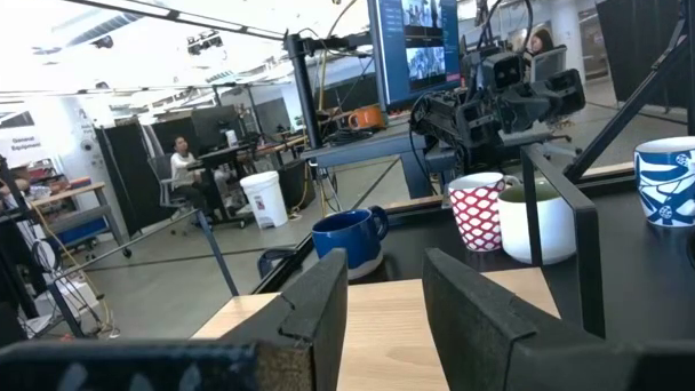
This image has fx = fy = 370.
Say the depth of the spot at pixel (25,64). Reply in plain English.
Roughly 4.16 metres.

Find the depth of the spot at pixel (13,254). Reply in plain English.
The camera is 2.32 metres from the spot at pixel (13,254).

Compute the depth of the spot at pixel (477,383) in camera coordinates. Reply in plain English.
Maybe 0.07 metres.

